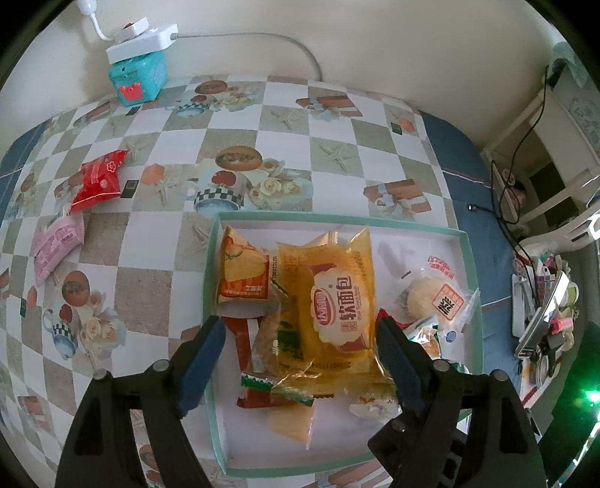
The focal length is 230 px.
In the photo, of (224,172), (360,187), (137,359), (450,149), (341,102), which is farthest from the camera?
(450,149)

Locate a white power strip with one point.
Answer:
(142, 45)

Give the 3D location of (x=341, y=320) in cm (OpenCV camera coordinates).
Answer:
(2.5, 3.6, 13.0)

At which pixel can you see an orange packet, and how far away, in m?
[244,278], 0.165 m

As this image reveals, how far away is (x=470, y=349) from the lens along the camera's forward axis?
21.1 centimetres

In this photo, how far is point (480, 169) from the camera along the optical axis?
13.67 inches

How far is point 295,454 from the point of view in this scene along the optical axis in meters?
0.16

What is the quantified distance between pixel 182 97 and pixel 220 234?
262mm

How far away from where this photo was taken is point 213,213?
8.38 inches

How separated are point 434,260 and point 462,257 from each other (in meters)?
0.09

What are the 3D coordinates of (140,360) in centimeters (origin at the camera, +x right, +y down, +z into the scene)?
(-14.6, 9.4, 15.9)

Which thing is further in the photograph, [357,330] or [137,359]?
[137,359]

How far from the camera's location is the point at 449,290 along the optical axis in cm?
18.1

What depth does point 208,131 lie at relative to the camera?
0.796 ft

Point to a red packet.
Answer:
(99,180)

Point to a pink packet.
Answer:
(56,244)

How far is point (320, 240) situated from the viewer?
7.27 inches

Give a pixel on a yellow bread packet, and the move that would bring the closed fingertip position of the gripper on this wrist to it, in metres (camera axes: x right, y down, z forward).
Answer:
(339, 297), offset (0.024, -0.012, 0.003)

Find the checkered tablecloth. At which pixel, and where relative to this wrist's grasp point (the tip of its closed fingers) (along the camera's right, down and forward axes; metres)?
[263,124], offset (-0.046, -0.207, 0.130)

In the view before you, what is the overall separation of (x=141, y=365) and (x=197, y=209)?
162 mm

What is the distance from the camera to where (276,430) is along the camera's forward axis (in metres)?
0.14

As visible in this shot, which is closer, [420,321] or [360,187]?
[420,321]

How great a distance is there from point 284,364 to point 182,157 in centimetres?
24.1
